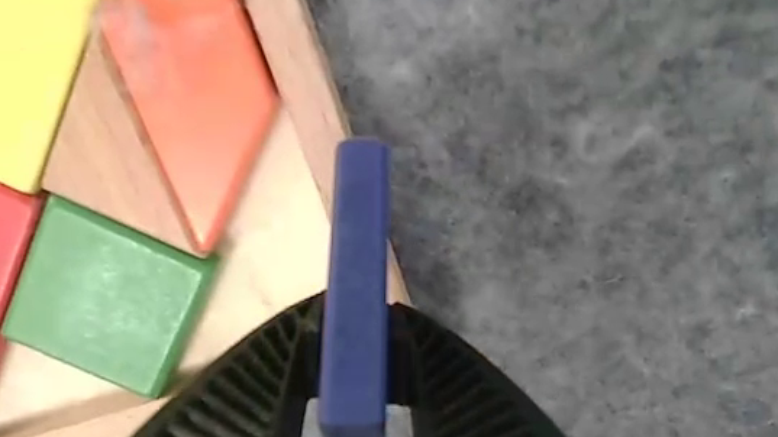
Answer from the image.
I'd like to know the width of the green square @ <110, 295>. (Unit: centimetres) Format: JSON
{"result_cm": 3.7}
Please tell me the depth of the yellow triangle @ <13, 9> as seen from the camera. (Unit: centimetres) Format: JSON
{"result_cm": 12.7}
